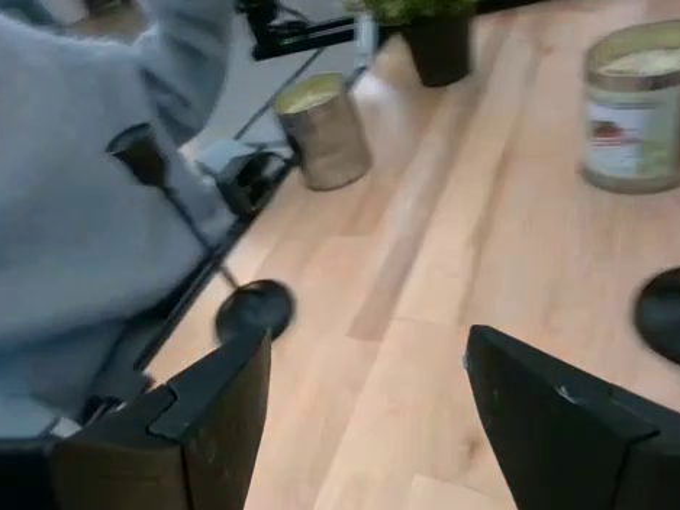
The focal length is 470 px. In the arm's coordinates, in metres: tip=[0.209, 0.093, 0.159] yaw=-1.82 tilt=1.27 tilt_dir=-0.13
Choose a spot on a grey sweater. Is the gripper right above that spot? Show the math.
Grey sweater: pixel (0, 218)
Going straight down, the gripper lands: below the image
Error right in the image ≈ -0.301 m
Error up in the image ≈ 0.249 m
Image right, in the arm's axes = (cos(yaw), sin(yaw)) = (cos(-1.82), sin(-1.82)) = (-0.247, -0.969)
Image up, in the arm's axes = (-sin(yaw), cos(yaw)) = (0.969, -0.247)
Move = error right × image right + error up × image up = -0.301 × (-0.247, -0.969) + 0.249 × (0.969, -0.247) = (0.316, 0.230) m
Target = tip + move = (0.209, 0.093) + (0.316, 0.230) = (0.525, 0.323) m
Distance to move = √(0.316² + 0.230²) = 0.391 m
Lined up (within 0.02 m)? 0.391 ≥ 0.02, so no
